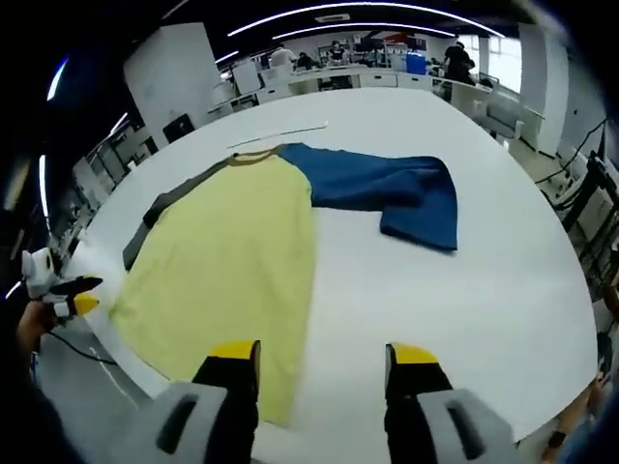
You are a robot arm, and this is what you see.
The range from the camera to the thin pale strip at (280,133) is 45.8 centimetres.
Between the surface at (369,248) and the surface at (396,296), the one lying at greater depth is the surface at (369,248).
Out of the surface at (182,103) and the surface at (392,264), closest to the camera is the surface at (392,264).
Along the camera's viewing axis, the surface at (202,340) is 16.7 centimetres out.
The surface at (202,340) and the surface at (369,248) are 19.5 centimetres apart.
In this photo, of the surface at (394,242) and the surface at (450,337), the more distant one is the surface at (394,242).
